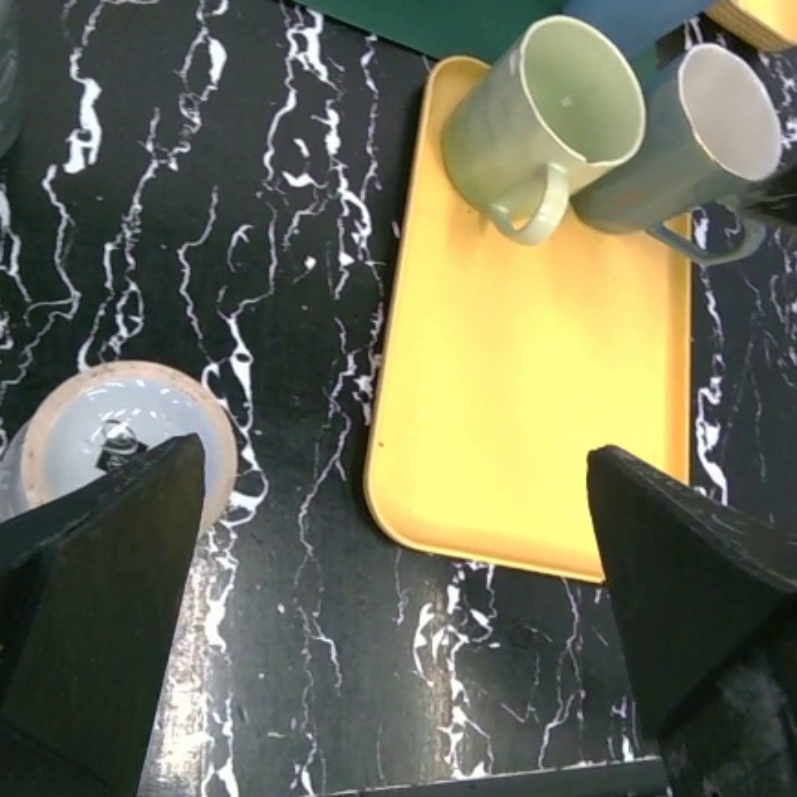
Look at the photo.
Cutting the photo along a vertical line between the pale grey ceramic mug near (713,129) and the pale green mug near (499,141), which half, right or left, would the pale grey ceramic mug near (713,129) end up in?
Right
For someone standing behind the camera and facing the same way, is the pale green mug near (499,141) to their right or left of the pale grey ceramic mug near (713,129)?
Left
